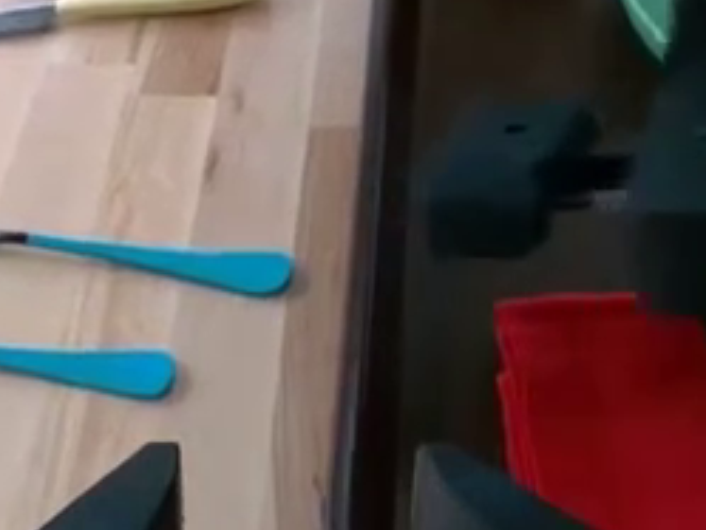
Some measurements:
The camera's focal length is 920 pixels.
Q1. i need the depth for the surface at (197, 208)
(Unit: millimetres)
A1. approximately 385mm

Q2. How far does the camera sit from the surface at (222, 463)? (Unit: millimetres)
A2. approximately 315mm

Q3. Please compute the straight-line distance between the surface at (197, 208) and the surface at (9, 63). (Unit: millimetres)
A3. approximately 140mm

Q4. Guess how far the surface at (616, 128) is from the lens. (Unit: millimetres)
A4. approximately 405mm

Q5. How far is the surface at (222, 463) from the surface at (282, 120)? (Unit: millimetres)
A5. approximately 168mm

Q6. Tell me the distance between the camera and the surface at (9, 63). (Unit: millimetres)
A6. approximately 442mm

